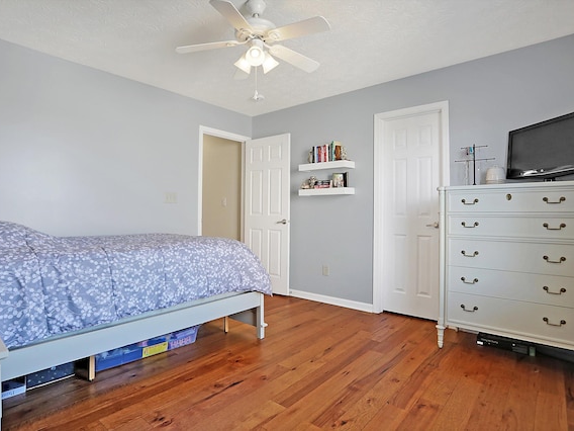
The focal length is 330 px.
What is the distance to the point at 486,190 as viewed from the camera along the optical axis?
2421mm

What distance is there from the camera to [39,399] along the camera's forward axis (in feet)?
5.62

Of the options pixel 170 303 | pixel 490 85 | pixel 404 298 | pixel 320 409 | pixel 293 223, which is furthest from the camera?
pixel 293 223

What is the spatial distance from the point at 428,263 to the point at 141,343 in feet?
8.43

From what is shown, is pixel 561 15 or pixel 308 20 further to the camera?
pixel 561 15

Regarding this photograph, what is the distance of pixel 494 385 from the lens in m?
1.99

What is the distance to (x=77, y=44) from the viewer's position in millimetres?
2581

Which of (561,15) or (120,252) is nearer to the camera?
(120,252)

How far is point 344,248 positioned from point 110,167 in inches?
99.8

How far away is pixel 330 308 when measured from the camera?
3616mm

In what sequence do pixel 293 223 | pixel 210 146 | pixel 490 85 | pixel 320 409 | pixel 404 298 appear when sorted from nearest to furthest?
pixel 320 409 < pixel 490 85 < pixel 404 298 < pixel 293 223 < pixel 210 146

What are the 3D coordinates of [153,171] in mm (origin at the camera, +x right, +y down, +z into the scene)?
(-1417, -465, 3465)

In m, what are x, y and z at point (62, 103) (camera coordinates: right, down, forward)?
(-1.96, -0.97, 2.83)

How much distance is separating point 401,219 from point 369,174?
57 cm

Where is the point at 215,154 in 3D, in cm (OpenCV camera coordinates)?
(-108, -93, 500)

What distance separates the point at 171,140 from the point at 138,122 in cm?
39

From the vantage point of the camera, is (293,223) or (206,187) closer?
(293,223)

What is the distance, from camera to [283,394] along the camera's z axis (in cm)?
184

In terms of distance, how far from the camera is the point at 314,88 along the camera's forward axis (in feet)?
11.6

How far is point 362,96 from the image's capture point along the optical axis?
358 cm

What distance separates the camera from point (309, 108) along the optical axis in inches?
158

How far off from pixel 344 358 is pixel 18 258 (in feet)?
6.54

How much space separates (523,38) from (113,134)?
3557mm
